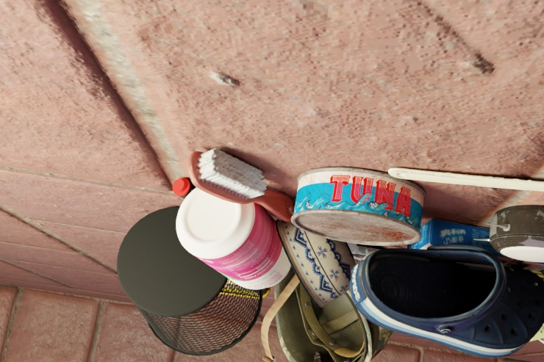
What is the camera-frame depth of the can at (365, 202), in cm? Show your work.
Edges: (296, 195), (422, 216)
Real size across the view ≈ 12.7 cm
Size in the image = √((422 - 296)² + (216 - 195)²) = 128 px
Focal length ≈ 670 px
Depth = focal length · real size / size in the image = 670 · 12.7 / 128 = 66.5 cm
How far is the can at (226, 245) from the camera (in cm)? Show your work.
Edges: (182, 202), (289, 271)
Real size across the view ≈ 14.6 cm
Size in the image = √((289 - 182)² + (271 - 202)²) = 127 px
Depth = focal length · real size / size in the image = 670 · 14.6 / 127 = 77.0 cm
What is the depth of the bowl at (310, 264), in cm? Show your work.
Edges: (277, 221), (323, 307)
Real size across the view ≈ 11.3 cm
Size in the image = √((323 - 277)² + (307 - 221)²) = 98 px
Depth = focal length · real size / size in the image = 670 · 11.3 / 98 = 77.3 cm
